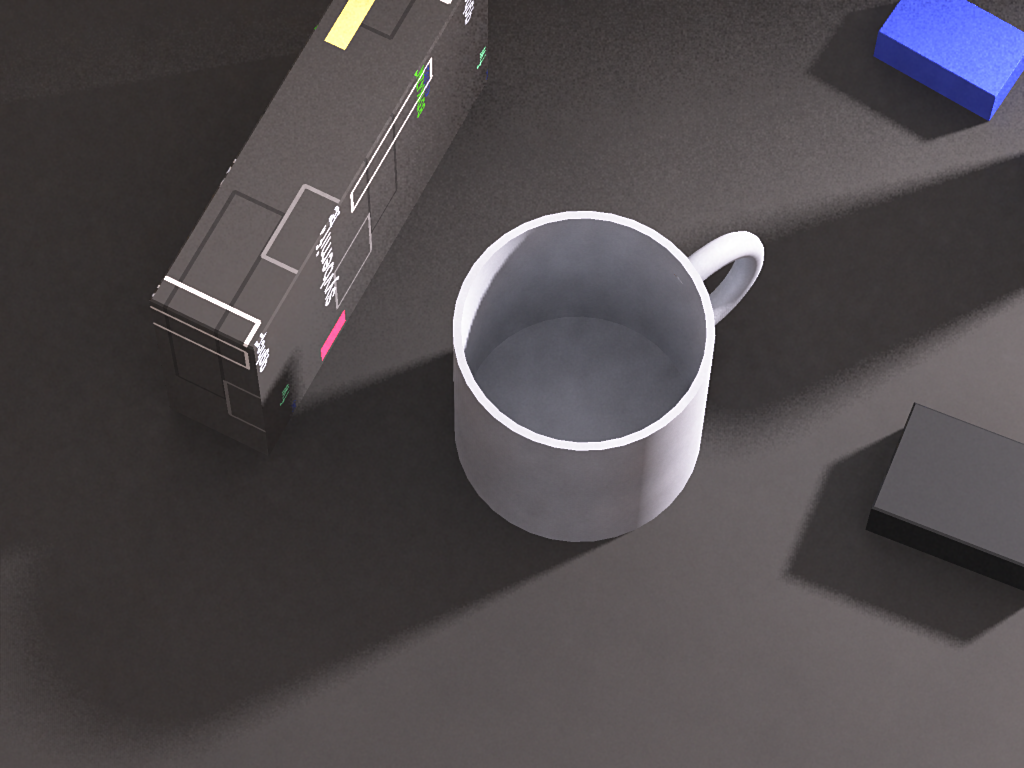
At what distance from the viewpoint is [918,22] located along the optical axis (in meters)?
1.444

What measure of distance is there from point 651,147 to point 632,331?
80 millimetres

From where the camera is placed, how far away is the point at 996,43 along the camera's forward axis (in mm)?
1440

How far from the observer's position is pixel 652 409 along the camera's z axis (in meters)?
1.397

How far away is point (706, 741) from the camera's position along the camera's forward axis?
135.1 cm

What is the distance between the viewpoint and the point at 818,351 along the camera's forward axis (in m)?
1.411

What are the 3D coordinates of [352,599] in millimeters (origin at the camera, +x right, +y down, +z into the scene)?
(-58, 79, 1371)

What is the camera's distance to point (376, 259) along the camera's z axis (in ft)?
4.638

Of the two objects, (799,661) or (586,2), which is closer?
(799,661)

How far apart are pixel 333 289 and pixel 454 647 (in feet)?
0.451

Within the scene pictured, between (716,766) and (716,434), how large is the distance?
0.129 meters

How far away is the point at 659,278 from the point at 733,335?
0.069 m

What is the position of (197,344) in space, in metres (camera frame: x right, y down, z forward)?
(-0.111, -0.014, 1.325)

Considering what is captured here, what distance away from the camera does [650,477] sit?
1.341 metres

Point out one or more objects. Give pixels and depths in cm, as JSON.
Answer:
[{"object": "mug", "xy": [588, 369], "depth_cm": 140.3}]

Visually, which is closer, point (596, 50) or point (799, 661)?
point (799, 661)

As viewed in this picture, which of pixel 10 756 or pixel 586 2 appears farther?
pixel 586 2

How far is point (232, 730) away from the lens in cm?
135.1
